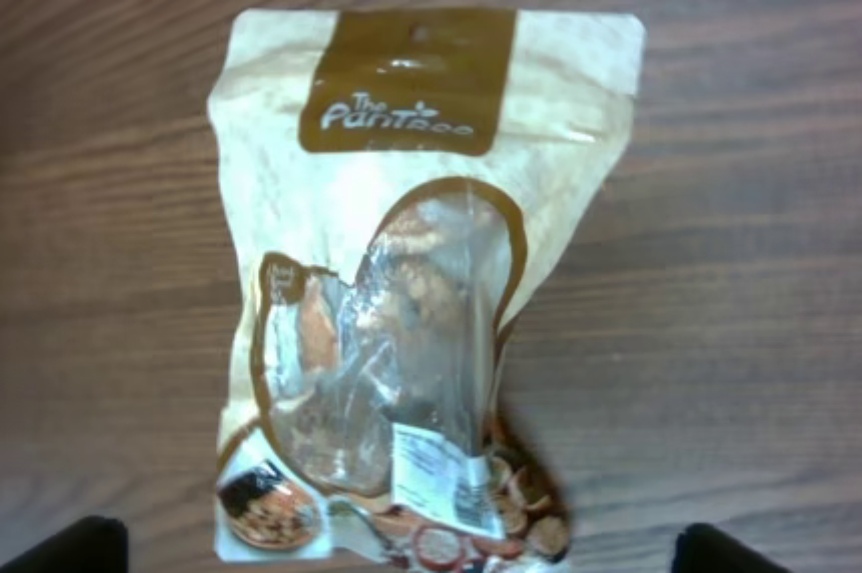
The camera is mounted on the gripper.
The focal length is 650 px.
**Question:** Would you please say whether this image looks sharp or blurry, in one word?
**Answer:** Blurry

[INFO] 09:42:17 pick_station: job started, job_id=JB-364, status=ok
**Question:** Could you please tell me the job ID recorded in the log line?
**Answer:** The job ID is JB-364.

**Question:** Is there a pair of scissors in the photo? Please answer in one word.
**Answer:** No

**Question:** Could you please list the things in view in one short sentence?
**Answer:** A printed food pouch with a clear window lies on a wood-grain surface, with two dark gripper tips at the bottom corners.

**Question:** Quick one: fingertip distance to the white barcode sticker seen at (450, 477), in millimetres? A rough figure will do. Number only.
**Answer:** 141

